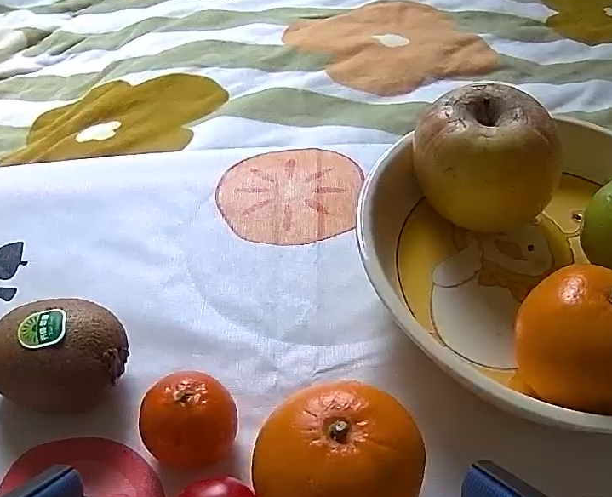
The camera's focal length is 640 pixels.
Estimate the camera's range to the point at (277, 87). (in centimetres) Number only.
74.7
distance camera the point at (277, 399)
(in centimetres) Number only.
25.0
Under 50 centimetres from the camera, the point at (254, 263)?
Yes
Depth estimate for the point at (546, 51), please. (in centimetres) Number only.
84.5
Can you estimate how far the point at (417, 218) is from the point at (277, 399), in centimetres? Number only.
11.9
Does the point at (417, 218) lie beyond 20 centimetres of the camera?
Yes
